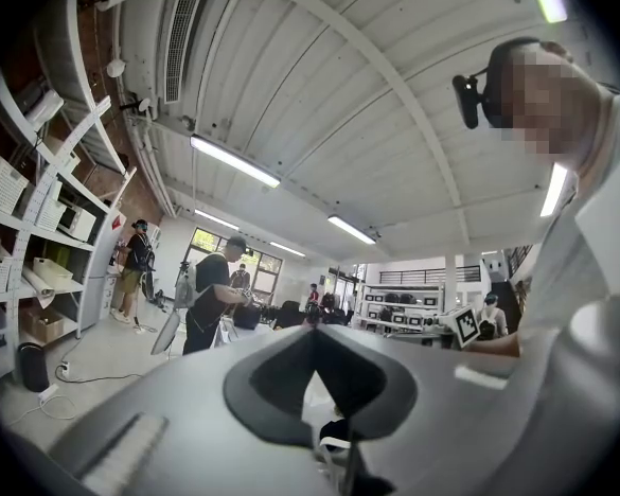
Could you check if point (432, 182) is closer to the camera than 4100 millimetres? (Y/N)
Y
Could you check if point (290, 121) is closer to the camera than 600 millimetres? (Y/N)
N
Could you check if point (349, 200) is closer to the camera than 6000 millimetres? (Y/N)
Y
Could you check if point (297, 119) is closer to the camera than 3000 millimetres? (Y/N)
Y
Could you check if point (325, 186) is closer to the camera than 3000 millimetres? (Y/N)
Y
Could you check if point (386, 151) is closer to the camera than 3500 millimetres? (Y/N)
Y
